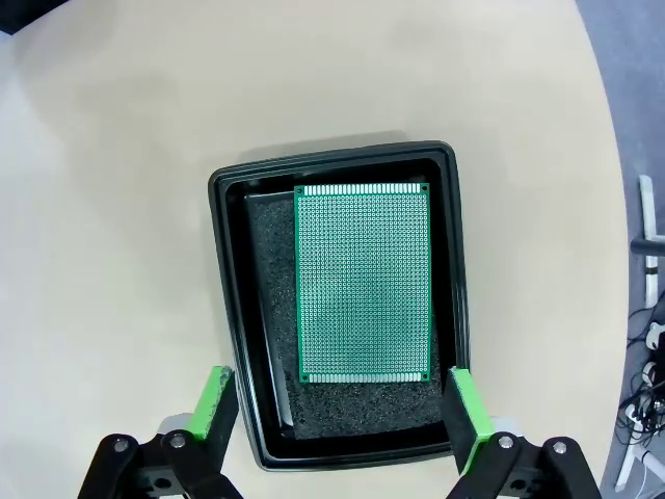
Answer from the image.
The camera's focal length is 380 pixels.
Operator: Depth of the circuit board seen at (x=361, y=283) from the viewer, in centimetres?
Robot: roughly 22.1 centimetres
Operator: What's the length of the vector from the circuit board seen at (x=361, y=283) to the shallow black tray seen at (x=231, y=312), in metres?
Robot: roughly 0.078 metres
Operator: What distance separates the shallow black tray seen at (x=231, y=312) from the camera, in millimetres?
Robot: roughly 211 millimetres
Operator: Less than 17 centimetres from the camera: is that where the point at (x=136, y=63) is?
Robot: no
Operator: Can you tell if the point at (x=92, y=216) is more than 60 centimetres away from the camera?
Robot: no
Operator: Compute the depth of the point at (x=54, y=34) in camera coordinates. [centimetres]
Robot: roughly 23.0 centimetres
